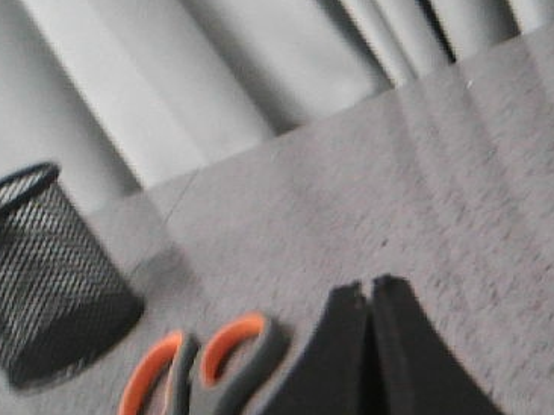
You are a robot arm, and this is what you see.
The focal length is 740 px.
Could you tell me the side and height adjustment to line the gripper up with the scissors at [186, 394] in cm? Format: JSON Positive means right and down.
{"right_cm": -7.7, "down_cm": 14.2}
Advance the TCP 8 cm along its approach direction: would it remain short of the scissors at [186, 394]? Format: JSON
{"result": true}
